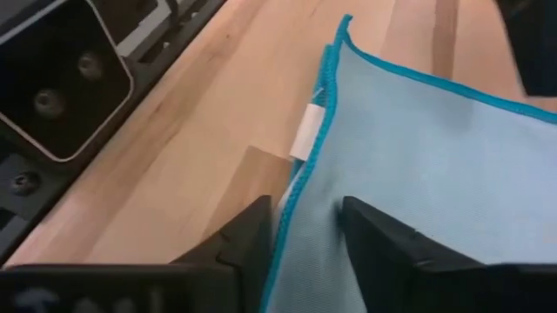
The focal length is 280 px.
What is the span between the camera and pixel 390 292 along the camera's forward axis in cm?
8.1

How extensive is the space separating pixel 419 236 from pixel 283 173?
6.1 centimetres

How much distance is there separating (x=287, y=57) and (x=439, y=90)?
0.280 feet

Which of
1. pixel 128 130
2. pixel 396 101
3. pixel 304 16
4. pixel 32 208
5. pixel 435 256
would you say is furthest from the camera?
pixel 304 16

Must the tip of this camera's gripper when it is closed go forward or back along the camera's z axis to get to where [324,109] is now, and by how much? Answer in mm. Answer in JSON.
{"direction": "forward", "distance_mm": 30}

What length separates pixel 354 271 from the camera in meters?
0.098

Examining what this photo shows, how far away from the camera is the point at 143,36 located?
0.149m

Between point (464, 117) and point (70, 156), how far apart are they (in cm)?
17.9

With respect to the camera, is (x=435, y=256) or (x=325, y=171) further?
(x=325, y=171)

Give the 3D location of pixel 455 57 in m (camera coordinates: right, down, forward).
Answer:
(0.109, -0.062, 0.173)

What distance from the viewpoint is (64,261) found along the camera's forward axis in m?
0.096

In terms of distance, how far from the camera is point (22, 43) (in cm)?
7.4

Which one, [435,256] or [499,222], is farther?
[499,222]

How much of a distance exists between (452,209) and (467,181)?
0.71 inches

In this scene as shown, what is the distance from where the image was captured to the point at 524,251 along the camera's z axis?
0.119 m

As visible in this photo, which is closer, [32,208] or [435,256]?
[435,256]

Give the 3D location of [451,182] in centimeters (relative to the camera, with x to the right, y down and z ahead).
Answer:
(7.8, 1.1, 12.8)

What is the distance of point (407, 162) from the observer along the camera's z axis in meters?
0.130

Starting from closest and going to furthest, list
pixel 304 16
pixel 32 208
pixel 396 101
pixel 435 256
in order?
pixel 435 256 → pixel 32 208 → pixel 396 101 → pixel 304 16

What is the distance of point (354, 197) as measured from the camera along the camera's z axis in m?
0.110

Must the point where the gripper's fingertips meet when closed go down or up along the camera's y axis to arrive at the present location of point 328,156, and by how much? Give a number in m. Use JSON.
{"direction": "up", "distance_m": 0.020}

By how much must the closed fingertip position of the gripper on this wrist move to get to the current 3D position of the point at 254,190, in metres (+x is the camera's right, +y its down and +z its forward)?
(-0.021, -0.005, 0.008)

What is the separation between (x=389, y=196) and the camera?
120 mm

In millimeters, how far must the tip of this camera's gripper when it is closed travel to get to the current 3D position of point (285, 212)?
9

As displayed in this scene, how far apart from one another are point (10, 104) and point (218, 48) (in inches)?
3.84

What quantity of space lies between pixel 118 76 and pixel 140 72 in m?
0.031

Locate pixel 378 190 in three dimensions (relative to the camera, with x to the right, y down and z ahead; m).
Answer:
(0.042, 0.014, 0.121)
